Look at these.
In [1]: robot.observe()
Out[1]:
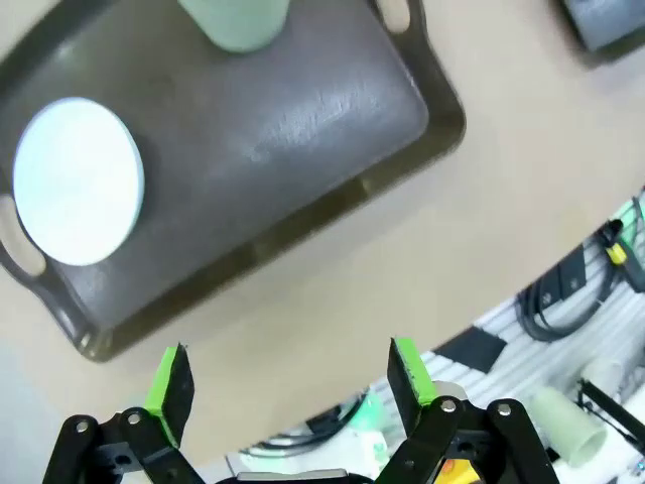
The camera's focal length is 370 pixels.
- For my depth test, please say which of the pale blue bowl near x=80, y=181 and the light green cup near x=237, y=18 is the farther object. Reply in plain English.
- Of the pale blue bowl near x=80, y=181 and the light green cup near x=237, y=18, the one farther from the camera is the pale blue bowl.
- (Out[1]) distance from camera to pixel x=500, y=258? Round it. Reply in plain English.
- From where the picture was taken, pixel x=500, y=258 is about 32 cm away.
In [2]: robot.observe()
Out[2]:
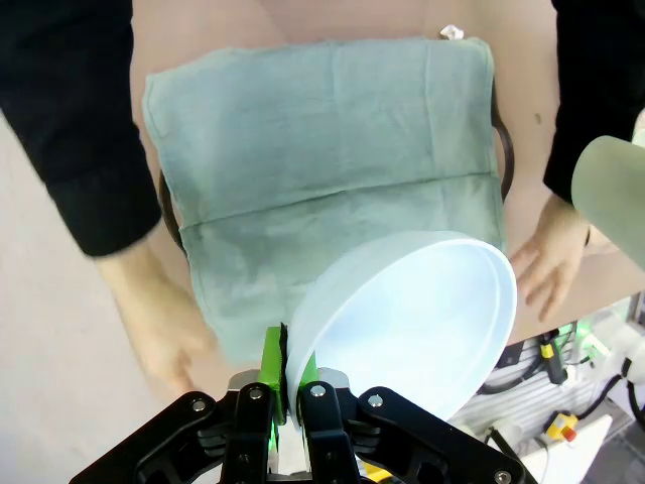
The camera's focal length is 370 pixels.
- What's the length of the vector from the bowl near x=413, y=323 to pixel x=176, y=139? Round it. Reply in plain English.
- The bowl near x=413, y=323 and pixel x=176, y=139 sit about 33 cm from each other.
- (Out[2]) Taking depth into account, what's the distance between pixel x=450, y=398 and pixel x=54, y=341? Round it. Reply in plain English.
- The distance separating pixel x=450, y=398 and pixel x=54, y=341 is roughly 172 cm.
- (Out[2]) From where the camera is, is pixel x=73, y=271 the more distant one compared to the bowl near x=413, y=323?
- Yes
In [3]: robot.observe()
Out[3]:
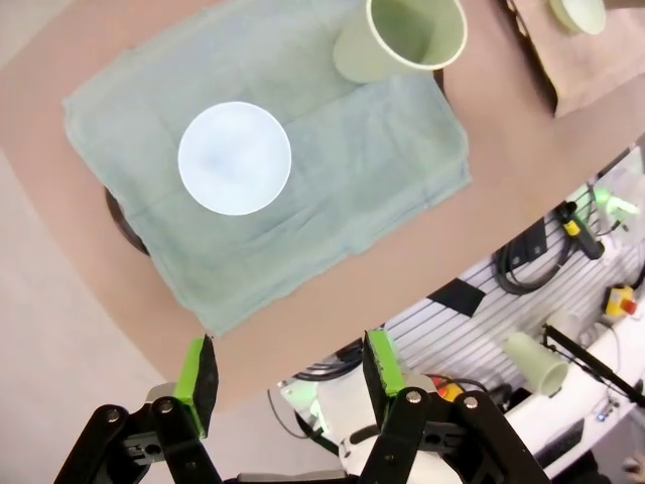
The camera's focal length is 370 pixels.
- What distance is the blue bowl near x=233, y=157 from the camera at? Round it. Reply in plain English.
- Relative to the camera, the blue bowl near x=233, y=157 sits at a depth of 36 cm.
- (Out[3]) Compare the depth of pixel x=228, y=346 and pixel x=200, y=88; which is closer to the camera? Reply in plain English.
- Of pixel x=200, y=88 and pixel x=228, y=346, the one nearer the lens is pixel x=200, y=88.
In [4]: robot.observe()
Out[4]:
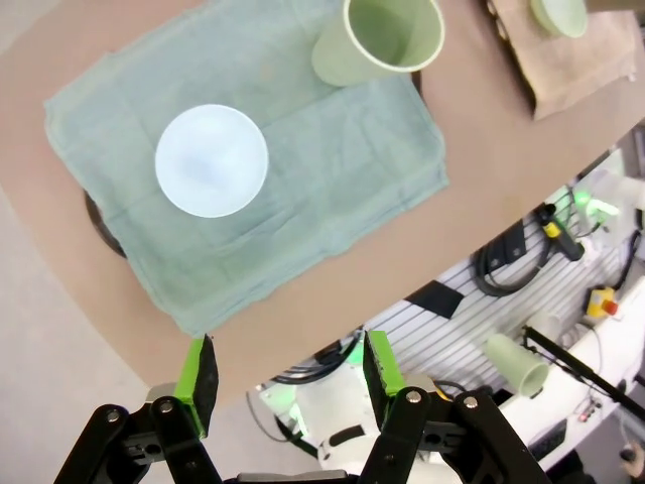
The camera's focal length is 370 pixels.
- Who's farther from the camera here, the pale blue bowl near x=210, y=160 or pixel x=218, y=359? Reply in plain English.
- Of the two, the pale blue bowl near x=210, y=160 and pixel x=218, y=359, the farther is pixel x=218, y=359.
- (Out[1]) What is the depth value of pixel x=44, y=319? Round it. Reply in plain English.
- Pixel x=44, y=319 is at a depth of 30 cm.
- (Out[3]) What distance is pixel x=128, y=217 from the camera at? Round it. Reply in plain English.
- Pixel x=128, y=217 appears at a camera distance of 38 cm.
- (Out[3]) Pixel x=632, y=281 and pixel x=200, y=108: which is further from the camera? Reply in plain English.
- Comparing how far pixel x=632, y=281 and pixel x=200, y=108 are from the camera, the farther is pixel x=632, y=281.
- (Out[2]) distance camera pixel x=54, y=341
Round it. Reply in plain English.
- In camera coordinates, pixel x=54, y=341 has a depth of 131 cm.
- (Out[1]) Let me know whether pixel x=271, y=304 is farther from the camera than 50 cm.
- No
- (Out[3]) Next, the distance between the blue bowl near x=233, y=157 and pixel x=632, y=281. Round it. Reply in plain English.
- The direct distance between the blue bowl near x=233, y=157 and pixel x=632, y=281 works out to 112 cm.
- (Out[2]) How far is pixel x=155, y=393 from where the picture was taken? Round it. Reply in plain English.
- As far as I can tell, pixel x=155, y=393 is 48 cm from the camera.
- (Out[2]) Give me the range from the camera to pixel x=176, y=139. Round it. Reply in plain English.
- The distance from the camera to pixel x=176, y=139 is 37 cm.
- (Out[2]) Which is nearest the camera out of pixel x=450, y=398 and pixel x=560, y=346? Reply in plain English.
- Between pixel x=450, y=398 and pixel x=560, y=346, the one that comes first in depth is pixel x=450, y=398.
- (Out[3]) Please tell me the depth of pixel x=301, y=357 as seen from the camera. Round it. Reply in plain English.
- Pixel x=301, y=357 lies at roughly 51 cm from the camera.
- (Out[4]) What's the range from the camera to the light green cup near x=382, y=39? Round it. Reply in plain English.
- Along the camera's viewing axis, the light green cup near x=382, y=39 is 33 cm out.
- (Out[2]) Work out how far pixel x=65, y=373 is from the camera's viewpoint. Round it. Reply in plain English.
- The camera is separated from pixel x=65, y=373 by 137 cm.
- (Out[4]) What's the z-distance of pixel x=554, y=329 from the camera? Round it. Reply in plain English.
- From where the picture was taken, pixel x=554, y=329 is about 75 cm away.
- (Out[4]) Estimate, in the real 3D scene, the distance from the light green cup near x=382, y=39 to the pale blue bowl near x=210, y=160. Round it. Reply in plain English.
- The estimated distance from the pale blue bowl near x=210, y=160 to the light green cup near x=382, y=39 is 22 cm.
